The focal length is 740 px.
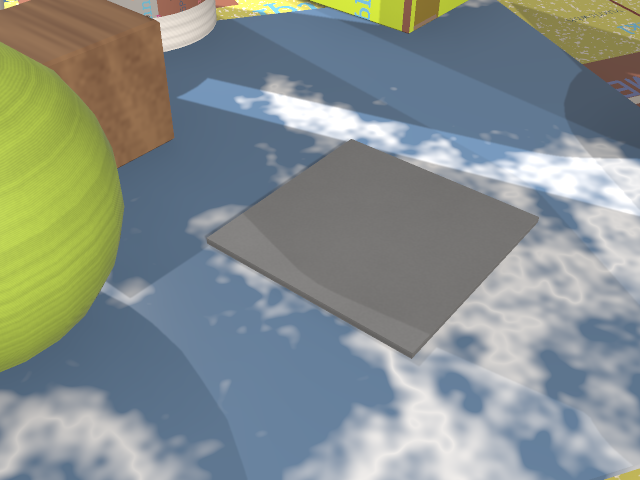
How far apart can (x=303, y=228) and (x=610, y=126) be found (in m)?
0.126

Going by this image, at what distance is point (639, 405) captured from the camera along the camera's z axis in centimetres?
17.0

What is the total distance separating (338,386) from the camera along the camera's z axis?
17.3cm

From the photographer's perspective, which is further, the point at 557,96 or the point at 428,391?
the point at 557,96

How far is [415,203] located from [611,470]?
97 millimetres

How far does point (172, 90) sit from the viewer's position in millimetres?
283

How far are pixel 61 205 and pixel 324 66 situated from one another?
0.176 m

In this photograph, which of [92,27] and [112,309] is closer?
[112,309]

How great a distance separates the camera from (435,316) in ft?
0.618

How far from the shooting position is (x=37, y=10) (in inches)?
9.14

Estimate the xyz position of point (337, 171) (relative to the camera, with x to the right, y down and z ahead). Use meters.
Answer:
(0.006, -0.022, 0.239)

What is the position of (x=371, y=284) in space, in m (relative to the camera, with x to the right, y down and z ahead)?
(0.014, 0.012, 0.197)

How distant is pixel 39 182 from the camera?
0.462 ft

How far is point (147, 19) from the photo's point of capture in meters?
0.228

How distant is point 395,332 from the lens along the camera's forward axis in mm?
184

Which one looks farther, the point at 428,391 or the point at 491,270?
the point at 491,270

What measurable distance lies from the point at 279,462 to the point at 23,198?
0.244 feet
